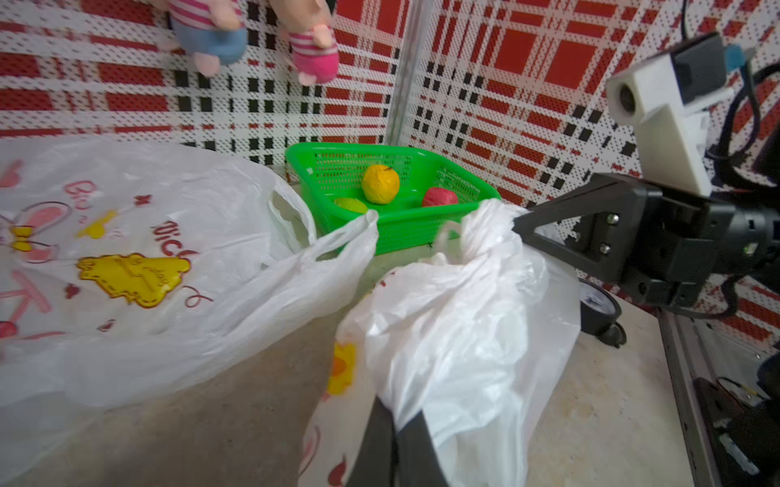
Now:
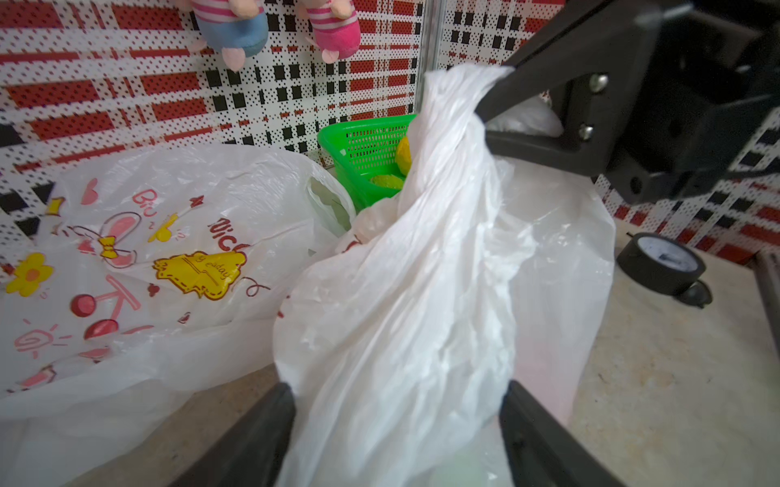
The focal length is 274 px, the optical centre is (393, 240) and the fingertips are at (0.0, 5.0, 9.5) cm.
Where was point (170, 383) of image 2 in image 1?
[77, 397]
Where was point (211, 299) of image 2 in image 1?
[143, 306]
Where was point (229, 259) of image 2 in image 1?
[171, 265]
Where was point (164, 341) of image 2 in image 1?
[76, 350]
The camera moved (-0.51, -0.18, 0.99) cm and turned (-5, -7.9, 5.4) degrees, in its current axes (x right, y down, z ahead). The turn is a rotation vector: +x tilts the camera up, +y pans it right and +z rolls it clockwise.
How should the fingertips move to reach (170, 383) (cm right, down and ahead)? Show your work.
Same point in image 1: (77, 397)
Lens distortion: small, but non-square pixels can throw off triangulation
Estimated depth: about 18.9 cm
Right of the camera: about -15.5 cm
Down from the camera: about 9.3 cm
Offset = (right, down, depth) - fingertips = (-15.5, 9.3, 18.9) - (0.0, 5.0, 9.5) = (-15.5, 4.3, 9.4) cm
Between the fingers? no
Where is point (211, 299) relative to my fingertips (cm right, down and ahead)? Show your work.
Same point in image 1: (143, 306)
Lens distortion: small
Corrected for the turn = (143, 306) rotated by (5, 7.9, -5.4) degrees = (214, 294)
Shift in y = 294 - 299 = -5 px, too small to triangulate
Estimated depth: about 28.5 cm
Right of the camera: about -18.9 cm
Down from the camera: about 5.7 cm
Offset = (right, down, depth) - fingertips = (-18.9, 5.7, 28.5) - (0.0, 5.0, 9.5) = (-18.9, 0.7, 19.0) cm
Between the fingers? no
